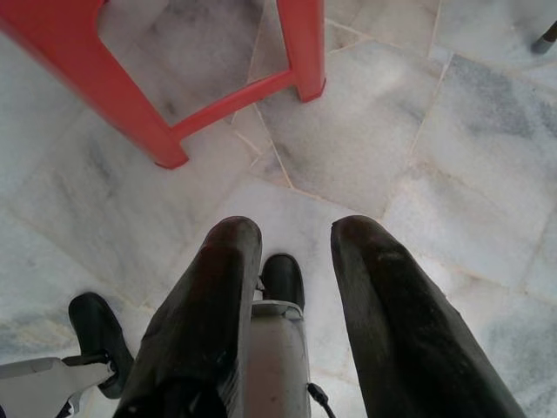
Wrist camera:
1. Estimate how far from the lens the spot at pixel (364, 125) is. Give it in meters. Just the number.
0.644
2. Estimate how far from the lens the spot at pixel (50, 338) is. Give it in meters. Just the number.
0.649
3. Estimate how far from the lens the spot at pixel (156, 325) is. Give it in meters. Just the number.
0.076
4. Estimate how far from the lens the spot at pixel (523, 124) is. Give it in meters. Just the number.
0.640
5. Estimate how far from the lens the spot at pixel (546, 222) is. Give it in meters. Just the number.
0.631
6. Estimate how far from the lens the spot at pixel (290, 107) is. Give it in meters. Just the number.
0.648
